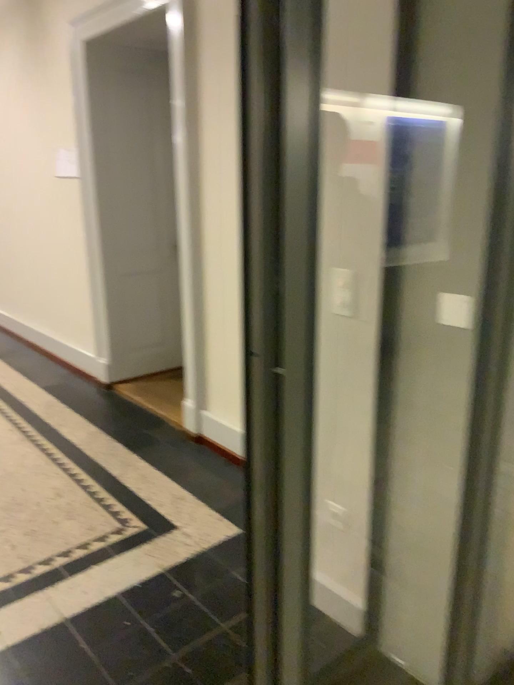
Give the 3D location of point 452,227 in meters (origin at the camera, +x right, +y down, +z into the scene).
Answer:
(0.40, -0.22, 1.15)

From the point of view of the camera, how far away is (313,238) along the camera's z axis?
1.10 m

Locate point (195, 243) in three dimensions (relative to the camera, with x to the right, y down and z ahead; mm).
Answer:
(-332, -503, 3133)

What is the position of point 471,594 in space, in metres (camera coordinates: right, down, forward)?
(0.47, 0.57, 1.25)

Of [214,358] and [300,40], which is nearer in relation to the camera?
[300,40]

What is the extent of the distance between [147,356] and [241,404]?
1583 millimetres

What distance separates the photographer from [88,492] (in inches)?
113

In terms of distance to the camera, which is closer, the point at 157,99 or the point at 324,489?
the point at 324,489

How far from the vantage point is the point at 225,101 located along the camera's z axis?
2799 mm

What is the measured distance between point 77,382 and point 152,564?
2418 mm

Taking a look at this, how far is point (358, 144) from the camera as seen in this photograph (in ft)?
3.48

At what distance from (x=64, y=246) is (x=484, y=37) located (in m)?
4.16

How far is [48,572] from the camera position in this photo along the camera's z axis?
7.43ft

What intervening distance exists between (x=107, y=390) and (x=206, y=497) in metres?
1.72

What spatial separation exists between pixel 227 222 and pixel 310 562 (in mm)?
1988

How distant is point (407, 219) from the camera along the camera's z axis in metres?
1.09

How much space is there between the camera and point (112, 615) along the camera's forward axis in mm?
2033

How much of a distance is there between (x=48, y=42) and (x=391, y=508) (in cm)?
454

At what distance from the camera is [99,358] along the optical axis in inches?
168

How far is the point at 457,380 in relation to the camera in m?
1.19

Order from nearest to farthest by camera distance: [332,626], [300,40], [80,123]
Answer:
1. [300,40]
2. [332,626]
3. [80,123]

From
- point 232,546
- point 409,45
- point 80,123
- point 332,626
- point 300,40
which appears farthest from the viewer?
point 80,123

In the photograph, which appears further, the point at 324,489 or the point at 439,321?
the point at 324,489
